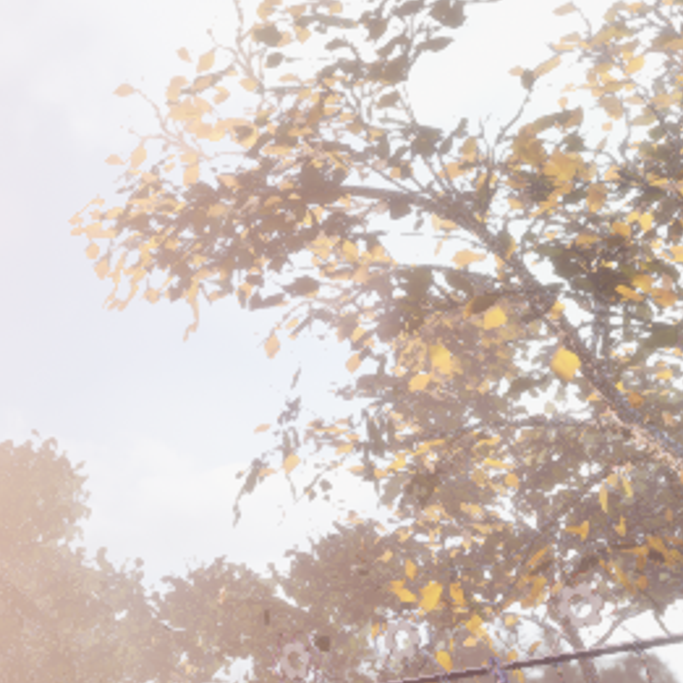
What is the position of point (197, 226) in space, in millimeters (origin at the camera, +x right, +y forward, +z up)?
(-4947, 27638, 3941)

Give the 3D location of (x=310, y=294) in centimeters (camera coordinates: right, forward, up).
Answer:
(-134, 3033, 179)

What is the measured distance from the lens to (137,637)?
2407 inches

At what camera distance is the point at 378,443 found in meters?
28.0

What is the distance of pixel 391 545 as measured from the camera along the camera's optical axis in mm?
48932

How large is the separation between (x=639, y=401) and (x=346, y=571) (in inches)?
1496

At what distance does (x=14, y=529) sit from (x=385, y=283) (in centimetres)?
4067

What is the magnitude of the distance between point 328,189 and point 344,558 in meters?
36.4

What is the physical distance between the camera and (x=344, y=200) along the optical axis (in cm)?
2914

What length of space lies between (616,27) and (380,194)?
353 inches

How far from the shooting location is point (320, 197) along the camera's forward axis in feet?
88.2

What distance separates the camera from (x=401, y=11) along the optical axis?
24.1m

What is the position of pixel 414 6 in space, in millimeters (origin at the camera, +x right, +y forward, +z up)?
(1936, 24118, 9650)

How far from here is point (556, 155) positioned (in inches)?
1111

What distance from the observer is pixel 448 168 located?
28.6 metres

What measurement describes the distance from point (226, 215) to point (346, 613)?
3479 centimetres

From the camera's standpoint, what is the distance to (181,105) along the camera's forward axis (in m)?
25.3
